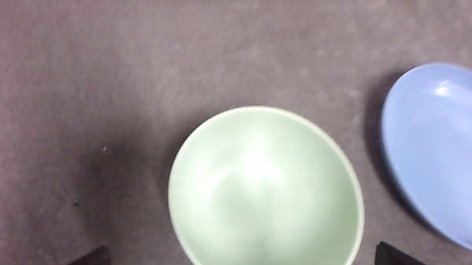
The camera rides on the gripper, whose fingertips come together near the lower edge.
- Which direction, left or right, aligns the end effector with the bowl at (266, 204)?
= right
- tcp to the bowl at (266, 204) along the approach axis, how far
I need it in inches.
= 6.3
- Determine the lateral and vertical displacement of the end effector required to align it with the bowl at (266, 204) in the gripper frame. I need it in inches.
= right 0.7, down 2.3
